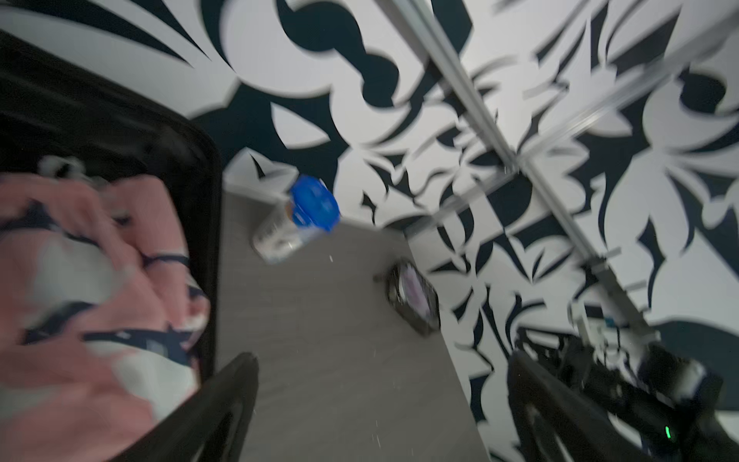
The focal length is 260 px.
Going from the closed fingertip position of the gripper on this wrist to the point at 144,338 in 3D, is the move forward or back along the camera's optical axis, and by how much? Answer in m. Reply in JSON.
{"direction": "forward", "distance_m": 0.118}

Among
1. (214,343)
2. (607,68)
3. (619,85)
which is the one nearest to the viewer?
(214,343)

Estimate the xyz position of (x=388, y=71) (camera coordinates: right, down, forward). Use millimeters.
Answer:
(19, -237, 437)

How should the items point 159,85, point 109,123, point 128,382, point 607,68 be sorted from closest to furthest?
point 128,382 < point 109,123 < point 159,85 < point 607,68

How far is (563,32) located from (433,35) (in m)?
0.289

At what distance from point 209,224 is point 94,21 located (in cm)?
22.6

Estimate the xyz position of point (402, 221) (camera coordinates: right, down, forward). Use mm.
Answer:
(92, -2, 907)

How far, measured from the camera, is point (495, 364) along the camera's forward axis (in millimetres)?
759

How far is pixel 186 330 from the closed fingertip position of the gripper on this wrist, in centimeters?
23.3

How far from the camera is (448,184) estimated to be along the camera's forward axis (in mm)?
812

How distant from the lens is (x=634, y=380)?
0.395 meters

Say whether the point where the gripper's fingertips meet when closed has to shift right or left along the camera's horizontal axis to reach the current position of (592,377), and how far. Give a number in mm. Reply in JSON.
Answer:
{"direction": "right", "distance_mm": 321}

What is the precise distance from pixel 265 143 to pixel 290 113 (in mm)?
72

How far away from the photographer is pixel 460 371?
80.6 centimetres

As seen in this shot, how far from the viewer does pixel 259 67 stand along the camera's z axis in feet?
1.202

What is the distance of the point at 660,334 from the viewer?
0.573 metres

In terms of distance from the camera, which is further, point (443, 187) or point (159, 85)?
point (443, 187)

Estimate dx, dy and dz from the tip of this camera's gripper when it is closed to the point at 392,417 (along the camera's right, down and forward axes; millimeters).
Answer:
(30, 304, 410)

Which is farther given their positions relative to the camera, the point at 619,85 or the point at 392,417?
the point at 619,85

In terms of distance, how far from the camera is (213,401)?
3.03 inches

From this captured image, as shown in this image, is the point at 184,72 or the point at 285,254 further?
the point at 285,254

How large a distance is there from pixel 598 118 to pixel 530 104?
0.251 metres

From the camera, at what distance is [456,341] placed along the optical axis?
835 mm

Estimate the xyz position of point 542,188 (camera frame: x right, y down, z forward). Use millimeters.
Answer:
(475, -90, 743)

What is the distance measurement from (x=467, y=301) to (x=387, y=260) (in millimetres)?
297

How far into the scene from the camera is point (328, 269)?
0.575m
